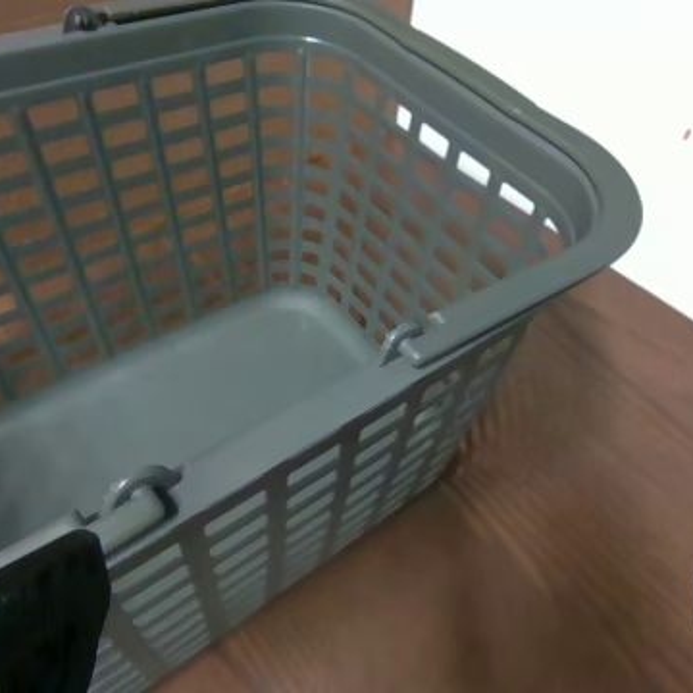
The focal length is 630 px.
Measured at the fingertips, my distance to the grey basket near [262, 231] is 444 mm.
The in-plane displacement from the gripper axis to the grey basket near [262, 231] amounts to 111 mm to the left and 66 mm down.
